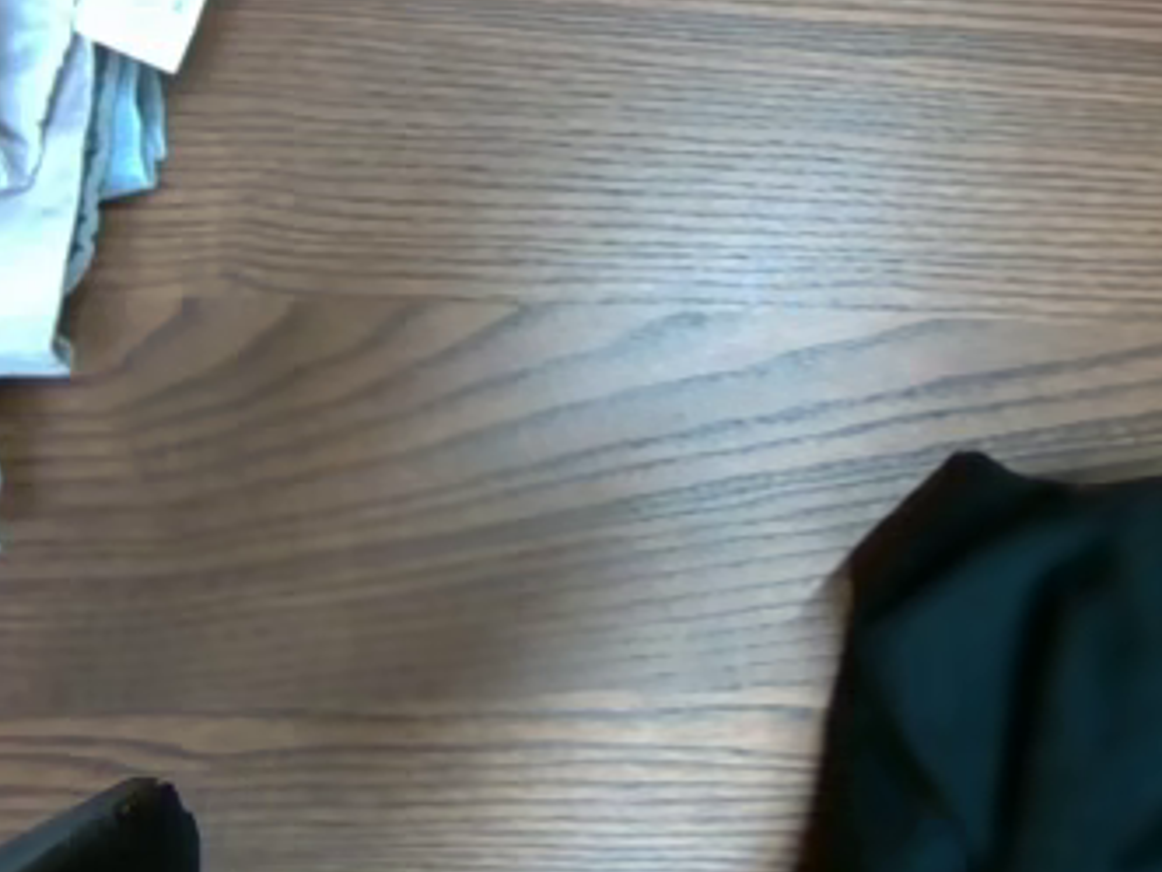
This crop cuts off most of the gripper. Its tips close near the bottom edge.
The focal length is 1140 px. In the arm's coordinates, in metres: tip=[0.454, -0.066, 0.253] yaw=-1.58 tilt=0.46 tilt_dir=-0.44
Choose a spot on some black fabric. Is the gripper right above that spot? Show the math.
Black fabric: pixel (1149, 649)
Spot straight below the gripper: (571, 519)
Gap right in the picture ≈ 0.163 m
Gap up in the picture ≈ -0.034 m
Picture right, in the arm's axes = (cos(yaw), sin(yaw)) = (cos(-1.58), sin(-1.58)) = (-0.009, -1.000)
Picture up, in the arm's axes = (-sin(yaw), cos(yaw)) = (1.000, -0.009)
Move = gap right × picture right + gap up × picture up = 0.163 × (-0.009, -1.000) + (-0.034) × (1.000, -0.009) = (-0.035, -0.163) m
Goal = tip + move = (0.454, -0.066) + (-0.035, -0.163) = (0.419, -0.229) m
Length of the move = √((-0.035)² + (-0.163)²) = 0.167 m
Lined up (within 0.02 m)? 0.167 ≥ 0.02, so no
